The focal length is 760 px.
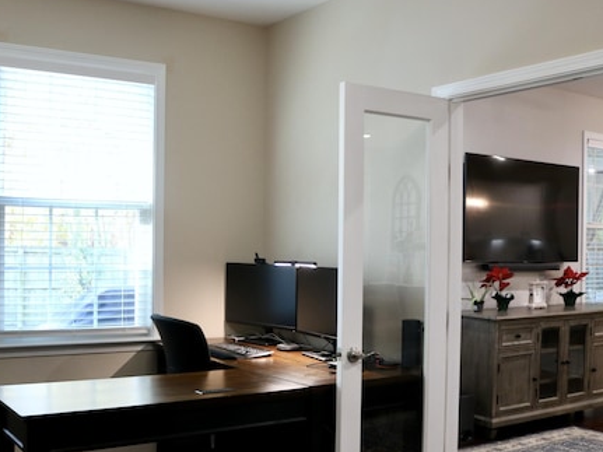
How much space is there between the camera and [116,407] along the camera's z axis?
265 centimetres

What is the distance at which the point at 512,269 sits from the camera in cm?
600

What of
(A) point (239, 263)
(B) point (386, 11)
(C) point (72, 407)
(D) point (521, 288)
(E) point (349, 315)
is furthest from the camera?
(D) point (521, 288)

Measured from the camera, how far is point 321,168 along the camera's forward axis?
4430 millimetres

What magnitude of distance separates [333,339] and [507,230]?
2.39 m

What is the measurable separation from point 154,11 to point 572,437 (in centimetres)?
403

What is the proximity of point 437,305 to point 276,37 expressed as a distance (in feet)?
7.35

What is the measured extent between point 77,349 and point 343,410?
1777 millimetres

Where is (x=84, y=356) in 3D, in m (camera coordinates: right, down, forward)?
(-1.24, 0.74, 4.23)

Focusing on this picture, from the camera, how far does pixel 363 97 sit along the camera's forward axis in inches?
127

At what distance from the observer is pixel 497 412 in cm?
522

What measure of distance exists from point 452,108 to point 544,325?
2540mm

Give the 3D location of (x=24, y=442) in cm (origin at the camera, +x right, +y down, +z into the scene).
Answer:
(-95, 74, 251)

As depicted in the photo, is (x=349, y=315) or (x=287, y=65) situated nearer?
(x=349, y=315)

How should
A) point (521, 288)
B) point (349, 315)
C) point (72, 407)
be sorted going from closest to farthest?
1. point (72, 407)
2. point (349, 315)
3. point (521, 288)

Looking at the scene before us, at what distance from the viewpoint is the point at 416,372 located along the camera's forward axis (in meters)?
3.47

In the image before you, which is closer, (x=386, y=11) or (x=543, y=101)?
(x=386, y=11)

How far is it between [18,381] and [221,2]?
2.44 meters

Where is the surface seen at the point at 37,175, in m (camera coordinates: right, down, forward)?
(-1.48, -0.28, 4.13)

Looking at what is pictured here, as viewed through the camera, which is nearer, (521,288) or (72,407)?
(72,407)

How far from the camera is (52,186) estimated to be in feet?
13.7

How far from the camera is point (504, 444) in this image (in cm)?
515

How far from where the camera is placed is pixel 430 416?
348 centimetres
